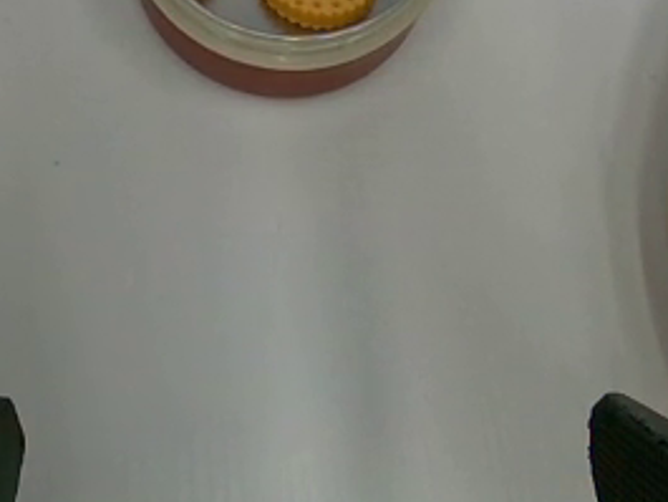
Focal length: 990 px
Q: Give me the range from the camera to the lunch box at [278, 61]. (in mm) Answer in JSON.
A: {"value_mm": 346}
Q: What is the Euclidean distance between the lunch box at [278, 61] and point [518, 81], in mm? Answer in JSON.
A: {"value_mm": 106}
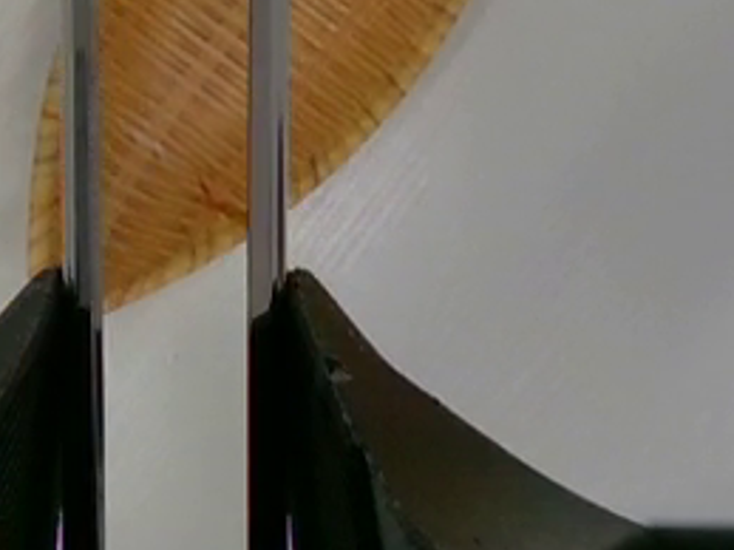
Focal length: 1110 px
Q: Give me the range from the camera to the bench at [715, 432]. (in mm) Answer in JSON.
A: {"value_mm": 481}
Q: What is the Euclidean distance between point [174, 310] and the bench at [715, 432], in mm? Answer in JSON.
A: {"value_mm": 227}
